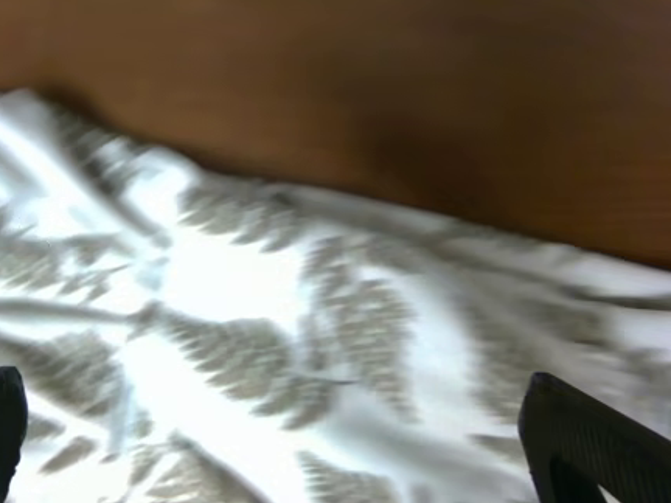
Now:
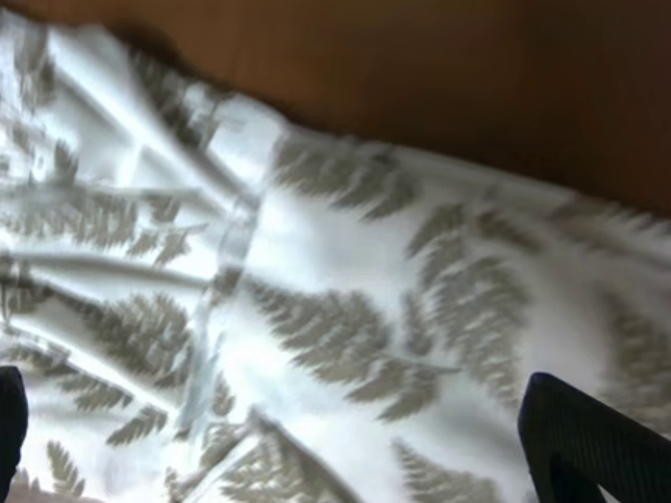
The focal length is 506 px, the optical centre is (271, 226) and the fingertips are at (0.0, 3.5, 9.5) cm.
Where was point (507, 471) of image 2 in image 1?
[399, 468]
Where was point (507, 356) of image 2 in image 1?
[394, 365]
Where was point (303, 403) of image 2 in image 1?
[217, 419]
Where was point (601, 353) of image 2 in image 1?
[471, 357]
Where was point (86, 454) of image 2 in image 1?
[24, 482]
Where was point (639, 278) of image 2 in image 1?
[500, 290]
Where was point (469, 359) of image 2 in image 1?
[361, 371]
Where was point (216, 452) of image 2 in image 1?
[141, 471]
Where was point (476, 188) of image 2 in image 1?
[363, 220]
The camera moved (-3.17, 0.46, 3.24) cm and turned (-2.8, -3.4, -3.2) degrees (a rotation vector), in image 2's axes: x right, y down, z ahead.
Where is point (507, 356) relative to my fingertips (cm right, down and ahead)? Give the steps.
Match in image 1: (394, 365)
Lens distortion: small
Corrected for the turn = (394, 365) rotated by (2.8, 3.4, 3.2) degrees = (417, 348)
Shift in x = 417 - 507 = -90 px
Pixels from centre = 417 - 271 = 146 px
Depth = (focal length * move right - pixels from centre * move ahead) / shift = (506 * (-3.17) - 146 * 3.24) / (-90) = (-1604.02 - 473.04) / (-90) = -2077.06 / (-90) = 23.1 cm
Right of the camera = (x - centre x) * depth / focal length = (507 - 271) * 23.1 / 506 = 10.8 cm
Down from the camera = (y - centre y) * depth / focal length = (356 - 226) * 23.1 / 506 = 5.9 cm
Offset = (right, down, depth) - fingertips = (10.8, 5.9, 23.1) - (0.0, 3.5, 9.5) = (10.8, 2.4, 13.6) cm
Between the fingers? no
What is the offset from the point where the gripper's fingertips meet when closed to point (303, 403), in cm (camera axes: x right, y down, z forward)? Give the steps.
Match in image 1: (217, 419)
Lens distortion: small
Corrected for the turn = (217, 419) rotated by (2.8, 3.4, 3.2) degrees = (238, 388)
Shift in x = 238 - 303 = -65 px
Pixels from centre = 238 - 271 = -33 px
Depth = (focal length * move right - pixels from centre * move ahead) / shift = (506 * (-3.17) - (-33) * 3.24) / (-65) = (-1604.02 - (-106.92)) / (-65) = -1497.1 / (-65) = 23.0 cm
Right of the camera = (x - centre x) * depth / focal length = (303 - 271) * 23.0 / 506 = 1.5 cm
Down from the camera = (y - centre y) * depth / focal length = (403 - 226) * 23.0 / 506 = 8.0 cm
Offset = (right, down, depth) - fingertips = (1.5, 8.0, 23.0) - (0.0, 3.5, 9.5) = (1.5, 4.5, 13.5) cm
Between the fingers? no
